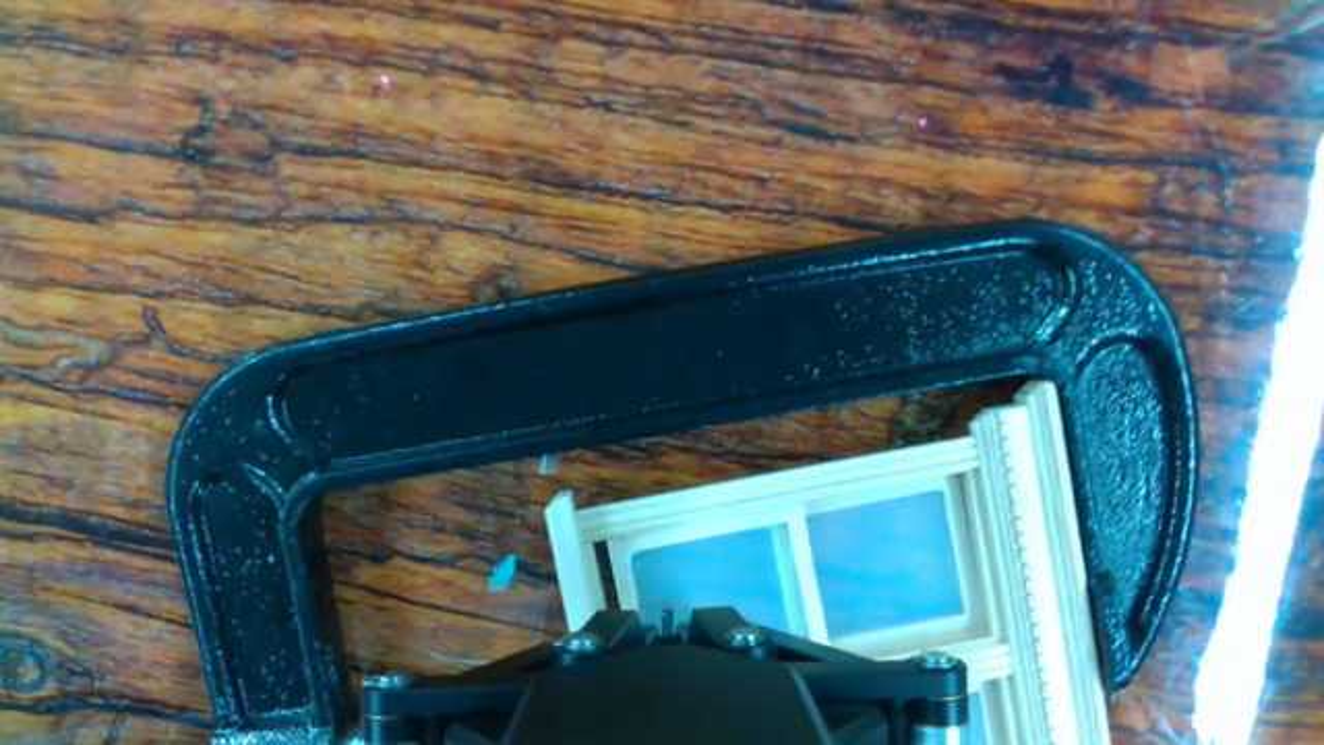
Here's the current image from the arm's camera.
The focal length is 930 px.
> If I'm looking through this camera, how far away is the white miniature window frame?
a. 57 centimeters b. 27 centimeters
b
